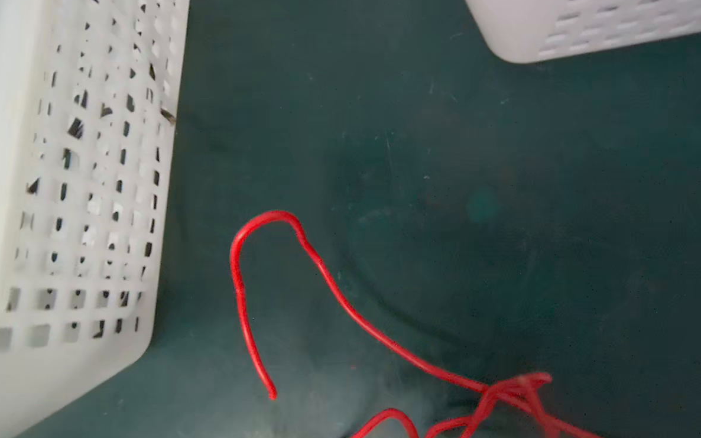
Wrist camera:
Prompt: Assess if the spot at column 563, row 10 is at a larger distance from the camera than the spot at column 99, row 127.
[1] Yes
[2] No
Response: [2] No

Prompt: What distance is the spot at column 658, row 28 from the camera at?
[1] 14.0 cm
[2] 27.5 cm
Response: [1] 14.0 cm

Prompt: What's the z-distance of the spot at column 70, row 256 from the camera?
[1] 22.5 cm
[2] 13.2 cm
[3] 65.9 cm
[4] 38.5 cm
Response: [2] 13.2 cm

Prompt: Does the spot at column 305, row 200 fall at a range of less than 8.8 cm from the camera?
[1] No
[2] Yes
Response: [1] No

